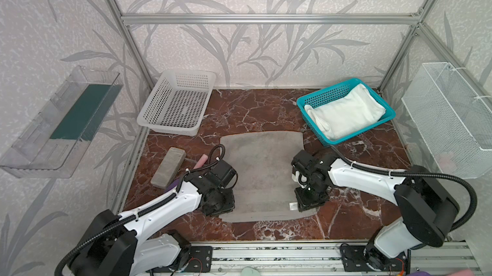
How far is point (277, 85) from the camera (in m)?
1.286
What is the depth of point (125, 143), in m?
1.048
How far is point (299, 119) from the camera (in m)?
1.126
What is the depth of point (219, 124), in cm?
110.8
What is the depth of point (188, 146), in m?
1.027
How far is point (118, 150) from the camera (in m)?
0.989
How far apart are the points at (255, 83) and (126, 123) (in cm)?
63.9
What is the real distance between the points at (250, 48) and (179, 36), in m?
0.320
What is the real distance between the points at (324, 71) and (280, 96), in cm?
25.7
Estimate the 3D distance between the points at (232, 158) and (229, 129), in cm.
15.4
